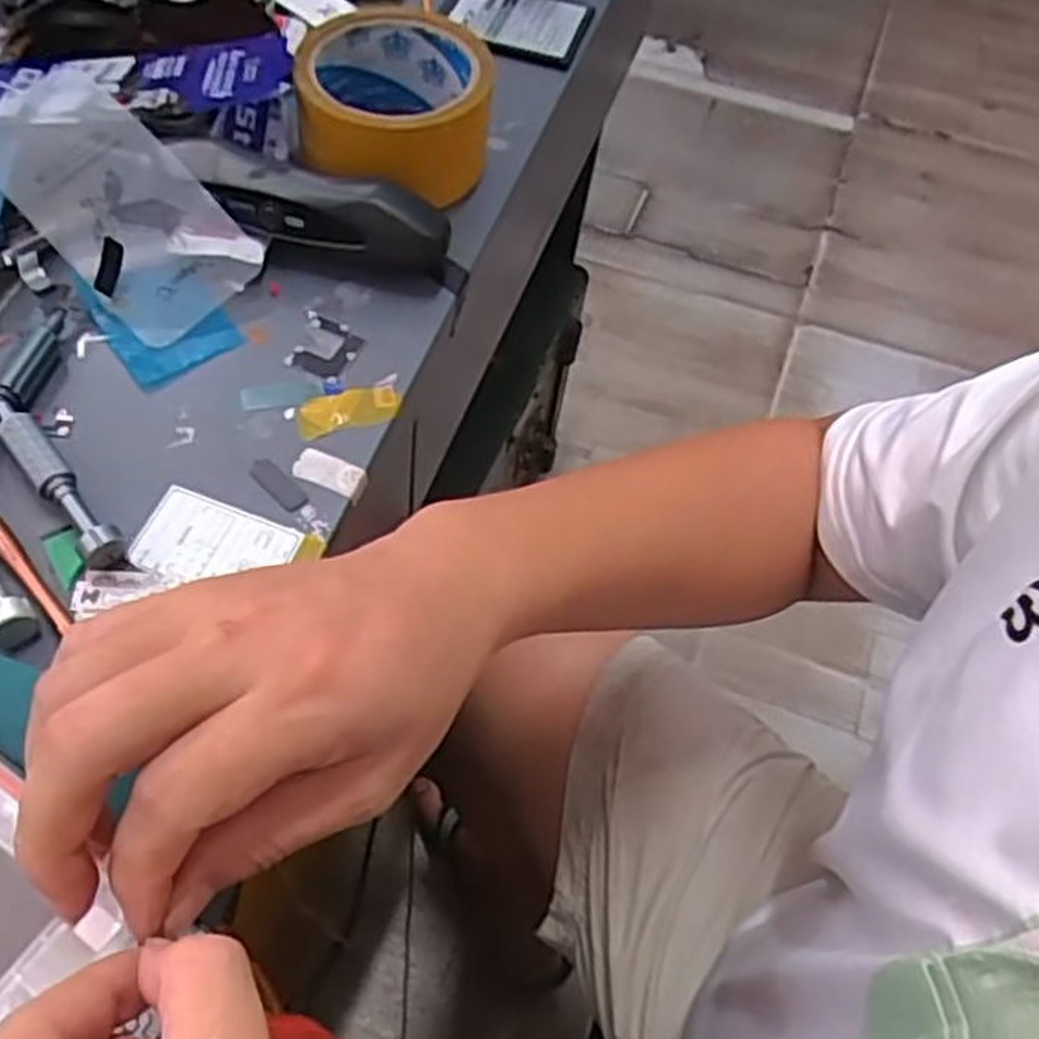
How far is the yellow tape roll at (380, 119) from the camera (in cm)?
45.9
